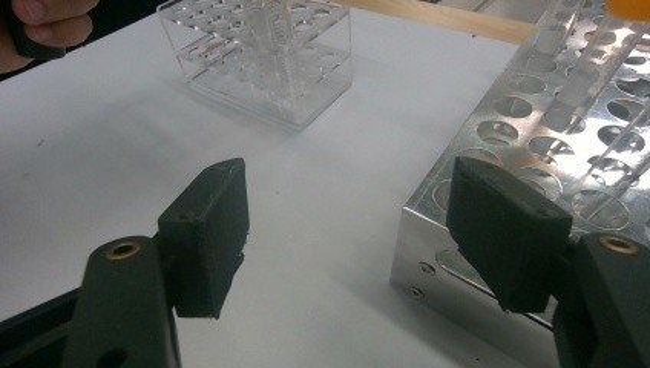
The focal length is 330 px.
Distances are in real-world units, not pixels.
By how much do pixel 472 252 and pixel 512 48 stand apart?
332 mm

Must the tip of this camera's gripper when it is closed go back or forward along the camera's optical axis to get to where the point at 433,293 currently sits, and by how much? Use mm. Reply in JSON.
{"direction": "forward", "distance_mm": 56}

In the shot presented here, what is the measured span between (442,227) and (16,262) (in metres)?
0.269

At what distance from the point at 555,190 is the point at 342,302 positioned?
4.63 inches

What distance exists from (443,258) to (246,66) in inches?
8.49

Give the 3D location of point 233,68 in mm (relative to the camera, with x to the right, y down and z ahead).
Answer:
(-78, -100, 287)

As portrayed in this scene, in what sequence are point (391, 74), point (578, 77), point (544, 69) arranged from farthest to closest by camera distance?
point (391, 74) → point (544, 69) → point (578, 77)

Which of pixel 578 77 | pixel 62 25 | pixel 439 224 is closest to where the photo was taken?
pixel 439 224

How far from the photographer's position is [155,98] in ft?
1.091

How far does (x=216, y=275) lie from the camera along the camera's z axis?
7.6cm

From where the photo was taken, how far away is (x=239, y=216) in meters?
0.093

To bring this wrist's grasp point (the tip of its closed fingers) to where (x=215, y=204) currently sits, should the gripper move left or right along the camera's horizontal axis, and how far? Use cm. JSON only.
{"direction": "left", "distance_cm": 3.4}

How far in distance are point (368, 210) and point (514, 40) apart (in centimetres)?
31.3

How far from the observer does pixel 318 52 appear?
291 mm

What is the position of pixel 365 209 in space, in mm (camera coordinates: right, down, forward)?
(28, 17, 227)

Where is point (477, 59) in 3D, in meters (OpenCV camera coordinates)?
(0.153, -0.125, 0.332)

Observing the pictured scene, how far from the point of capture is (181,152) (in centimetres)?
27.8

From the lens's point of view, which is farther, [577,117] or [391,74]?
[391,74]

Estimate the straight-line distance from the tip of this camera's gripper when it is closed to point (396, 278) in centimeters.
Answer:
8.9

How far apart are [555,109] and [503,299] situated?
13.1 centimetres

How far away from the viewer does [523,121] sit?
0.162 m

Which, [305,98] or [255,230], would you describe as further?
[305,98]

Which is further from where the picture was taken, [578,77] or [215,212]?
[578,77]

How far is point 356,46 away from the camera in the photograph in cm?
36.6

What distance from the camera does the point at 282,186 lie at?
0.246m

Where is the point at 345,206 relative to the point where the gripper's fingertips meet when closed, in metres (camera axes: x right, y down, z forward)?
(0.006, 0.009, 0.117)

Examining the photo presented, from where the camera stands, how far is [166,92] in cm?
33.8
